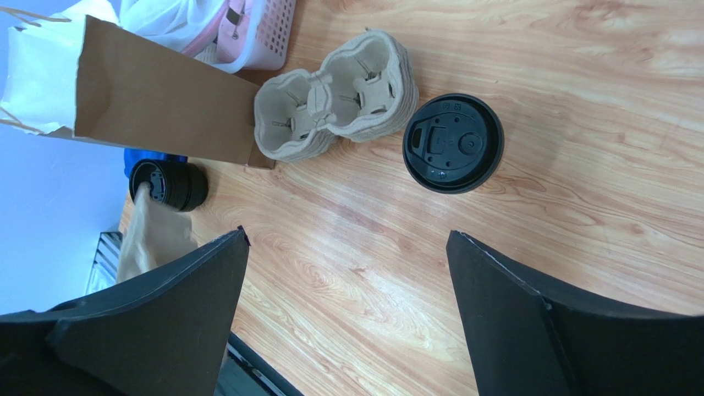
forward fingertip travel left to the takeout coffee = 0.145 m.
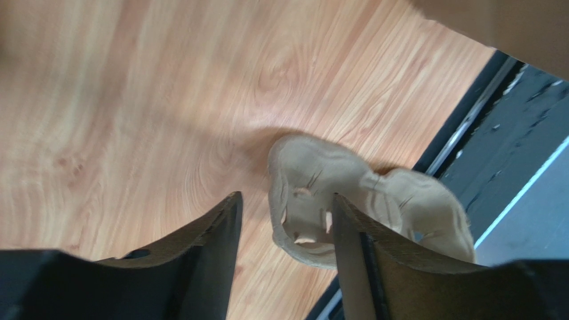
forward fingertip travel left to the pulp cup carrier = 0.045 m.
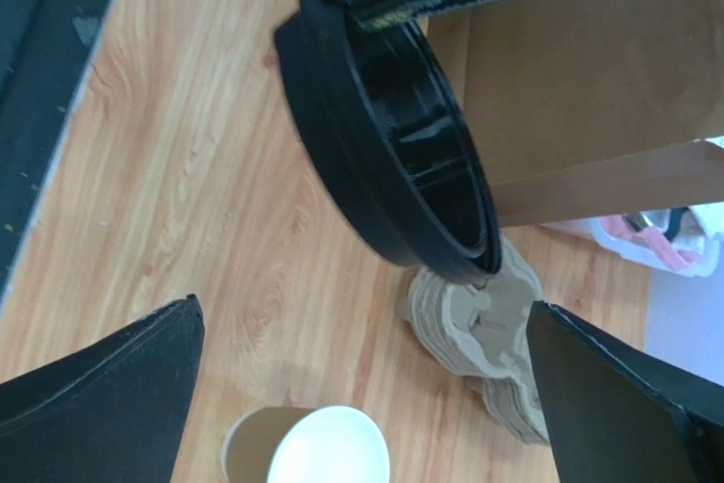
forward fingertip travel left to the cup seen at (x=317, y=481) = 0.039 m.
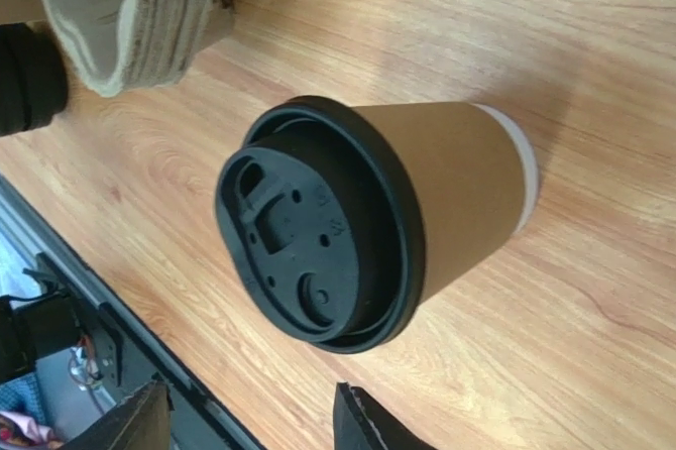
forward fingertip travel left to the cup seen at (x=379, y=216) = 0.066 m.
